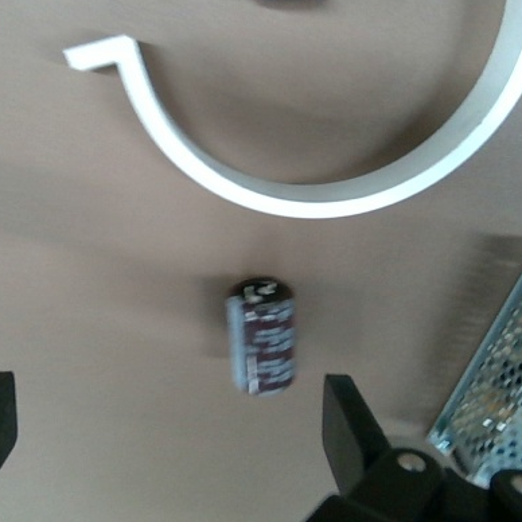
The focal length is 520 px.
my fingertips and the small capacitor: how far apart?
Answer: Around 7.7 centimeters to the small capacitor.
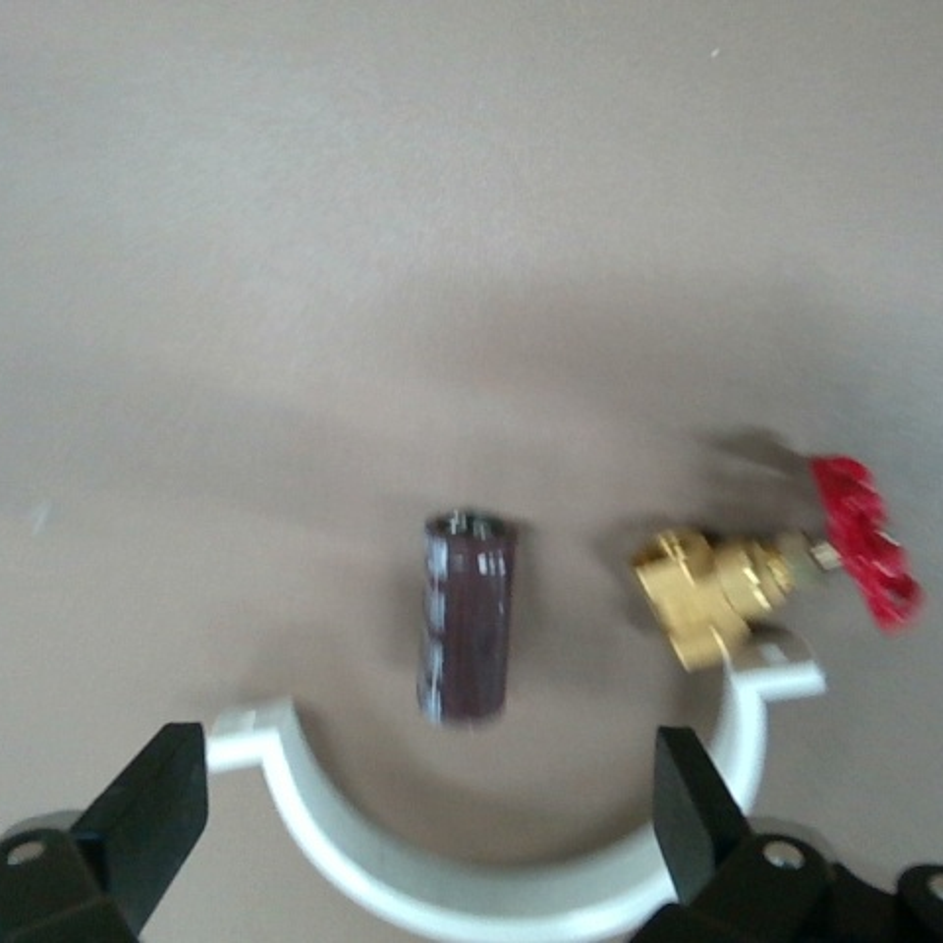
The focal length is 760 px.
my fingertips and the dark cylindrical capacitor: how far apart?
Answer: Around 6.9 centimeters to the dark cylindrical capacitor.
